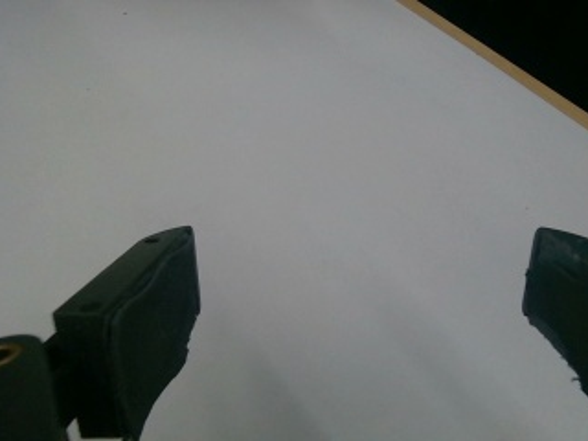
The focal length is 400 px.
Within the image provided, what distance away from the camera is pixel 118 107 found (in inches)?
8.59

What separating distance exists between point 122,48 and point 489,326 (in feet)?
0.857

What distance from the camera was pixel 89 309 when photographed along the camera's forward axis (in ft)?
0.206

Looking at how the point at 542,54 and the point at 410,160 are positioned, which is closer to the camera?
the point at 410,160

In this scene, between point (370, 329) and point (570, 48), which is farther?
point (570, 48)

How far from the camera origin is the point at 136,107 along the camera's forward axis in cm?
22.1

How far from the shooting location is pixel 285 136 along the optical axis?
0.233 m

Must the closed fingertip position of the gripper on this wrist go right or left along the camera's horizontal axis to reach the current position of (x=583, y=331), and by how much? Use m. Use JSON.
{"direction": "right", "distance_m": 0.039}

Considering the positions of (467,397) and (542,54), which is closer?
(467,397)

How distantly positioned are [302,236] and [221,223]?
0.037m

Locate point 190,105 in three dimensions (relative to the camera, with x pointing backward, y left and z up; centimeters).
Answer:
(-23.3, 5.8, 6.6)

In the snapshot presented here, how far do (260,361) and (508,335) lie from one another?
0.114 metres

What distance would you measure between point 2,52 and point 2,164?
88 millimetres

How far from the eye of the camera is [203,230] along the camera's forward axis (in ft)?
0.582

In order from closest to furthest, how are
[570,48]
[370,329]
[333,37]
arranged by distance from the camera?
[370,329]
[333,37]
[570,48]

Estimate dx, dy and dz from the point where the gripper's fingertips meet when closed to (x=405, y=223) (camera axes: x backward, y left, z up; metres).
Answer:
(-0.096, -0.041, 0.005)

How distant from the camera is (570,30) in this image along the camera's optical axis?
4.201 ft

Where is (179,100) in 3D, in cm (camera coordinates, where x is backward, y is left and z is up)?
(-23.4, 6.5, 6.9)

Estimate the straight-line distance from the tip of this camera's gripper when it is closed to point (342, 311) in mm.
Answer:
62

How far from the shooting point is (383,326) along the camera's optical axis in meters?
0.165

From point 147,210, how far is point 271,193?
0.057 m

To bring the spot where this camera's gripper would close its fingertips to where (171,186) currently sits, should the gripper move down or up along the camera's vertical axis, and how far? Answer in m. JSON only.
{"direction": "up", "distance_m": 0.022}

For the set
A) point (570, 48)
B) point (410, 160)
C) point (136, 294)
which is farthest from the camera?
point (570, 48)

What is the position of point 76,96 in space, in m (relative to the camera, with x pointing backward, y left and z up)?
(-0.217, 0.113, 0.065)

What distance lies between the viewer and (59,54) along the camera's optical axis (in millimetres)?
237

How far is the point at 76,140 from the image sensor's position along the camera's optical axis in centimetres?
19.6
